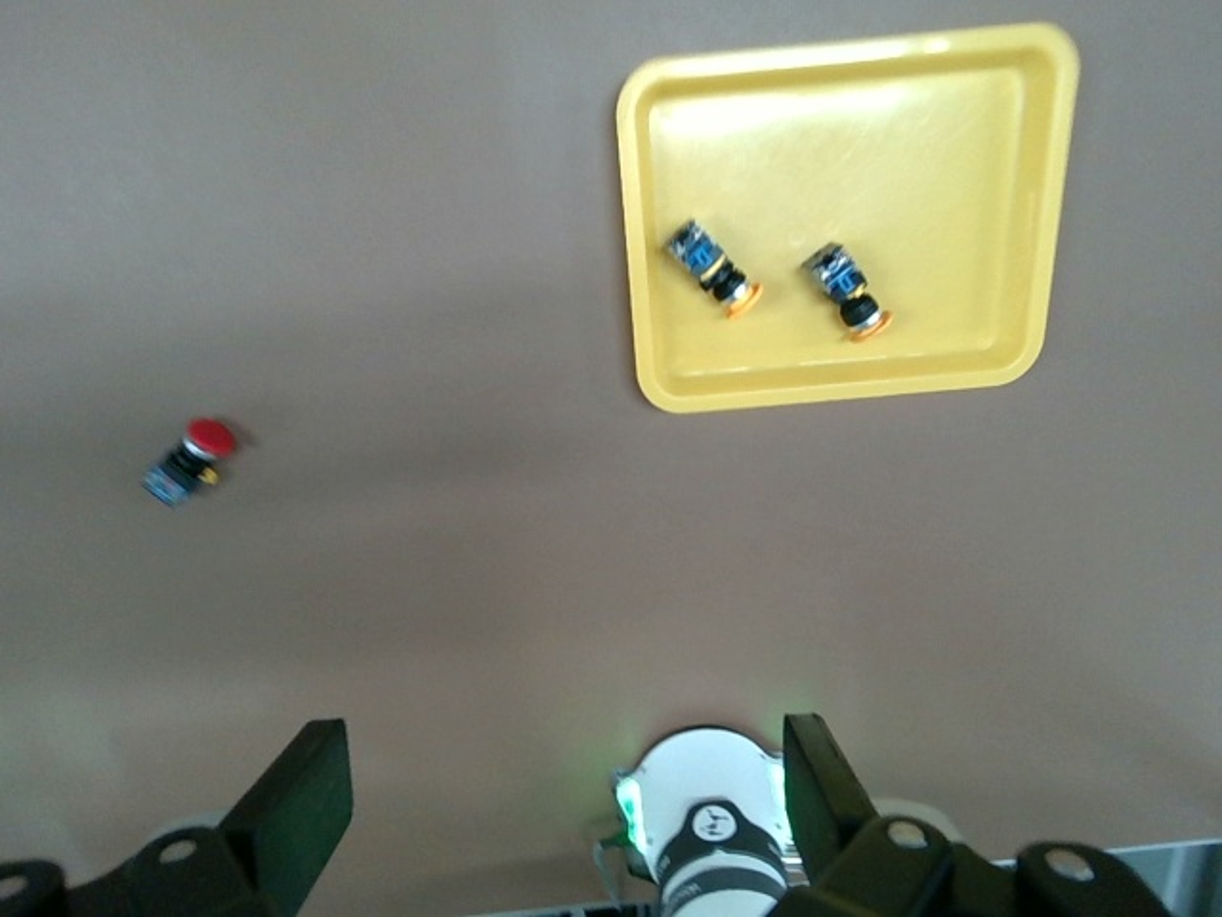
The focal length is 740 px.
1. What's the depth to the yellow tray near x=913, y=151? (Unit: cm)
roughly 57.0 cm
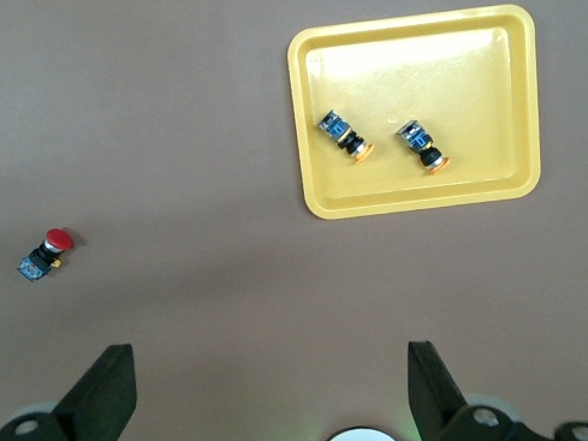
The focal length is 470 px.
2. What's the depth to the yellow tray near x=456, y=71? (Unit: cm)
roughly 65.6 cm
